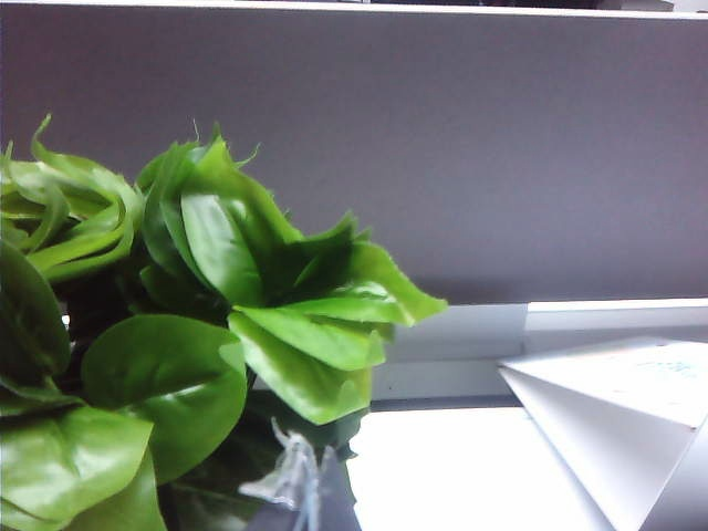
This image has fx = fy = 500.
<question>From this vantage point, how far off is the spot at pixel (246, 19)?
Options: 0.42 m | 0.19 m</question>
<answer>0.42 m</answer>
<question>I'd like the distance from the camera to the spot at pixel (587, 186).
Options: 0.51 m | 1.03 m | 2.09 m</question>
<answer>0.51 m</answer>
<question>Which object lies further away from the lens, the spot at pixel (48, 414) or the spot at pixel (551, 281)?
Options: the spot at pixel (48, 414) | the spot at pixel (551, 281)</question>
<answer>the spot at pixel (551, 281)</answer>
<question>How far off is the spot at pixel (209, 200) from whoever took this picture?
Options: 0.97 m | 0.19 m | 0.56 m | 0.33 m</question>
<answer>0.19 m</answer>
<question>Distance from camera: which is greater, the spot at pixel (218, 448) or the spot at pixel (365, 444)?
Options: the spot at pixel (365, 444) | the spot at pixel (218, 448)</question>
<answer>the spot at pixel (365, 444)</answer>
<question>Roughly how far is the spot at pixel (587, 186) from the spot at pixel (209, 200) in the actual scene?
Options: 0.21 m | 0.92 m | 1.93 m | 0.44 m</question>
<answer>0.44 m</answer>
<question>Next, the distance between the spot at pixel (365, 444) and the spot at pixel (246, 19).
Options: 0.70 m | 0.39 m</question>
<answer>0.39 m</answer>
